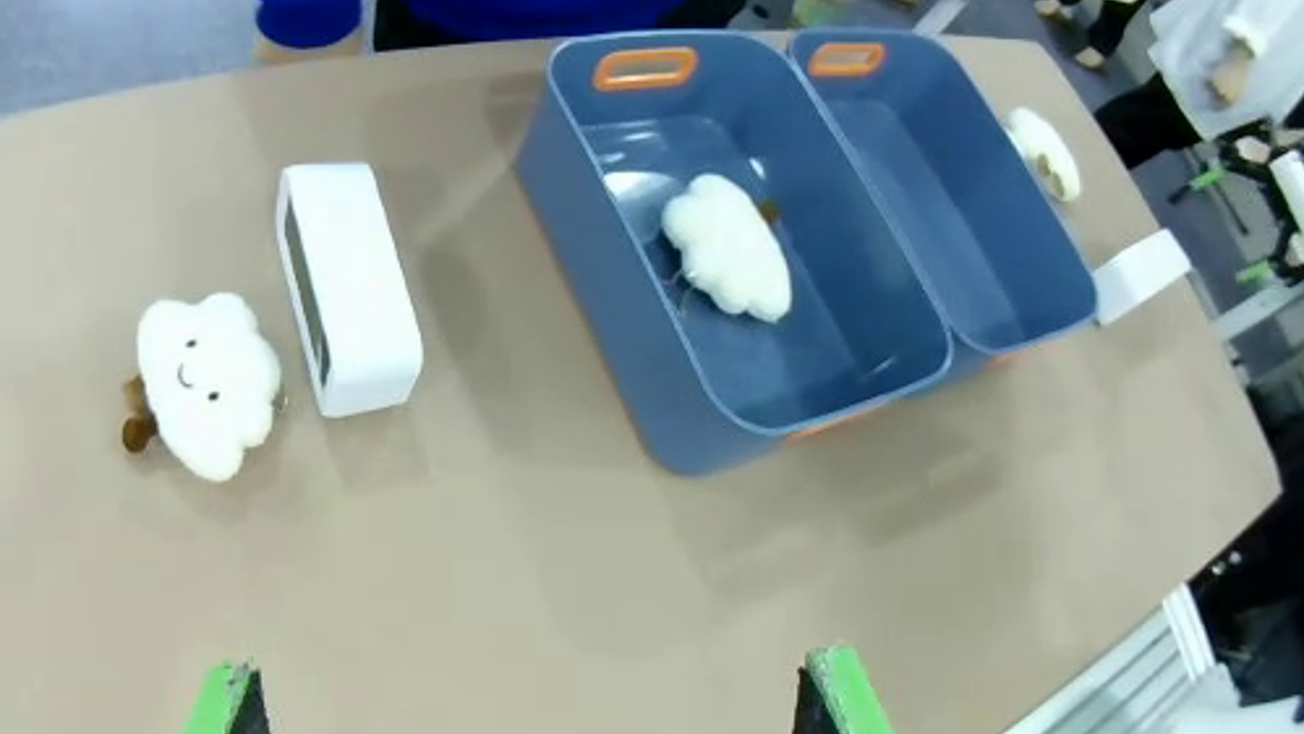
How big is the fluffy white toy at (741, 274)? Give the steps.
Actual span: about 10.3 cm
Edges: (688, 189), (771, 322)
Span in the image = sqrt((771 - 688)^2 + (322 - 189)^2) = 157 px
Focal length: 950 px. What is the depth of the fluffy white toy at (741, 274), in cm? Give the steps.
Depth = focal length * actual span / span in the image = 950 * 10.3 / 157 = 62.3 cm
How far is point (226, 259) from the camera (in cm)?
53.5
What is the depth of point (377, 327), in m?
0.468
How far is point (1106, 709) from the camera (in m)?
0.802
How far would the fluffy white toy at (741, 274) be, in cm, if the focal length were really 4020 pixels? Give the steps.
Depth = focal length * actual span / span in the image = 4020 * 10.3 / 157 = 263.7 cm
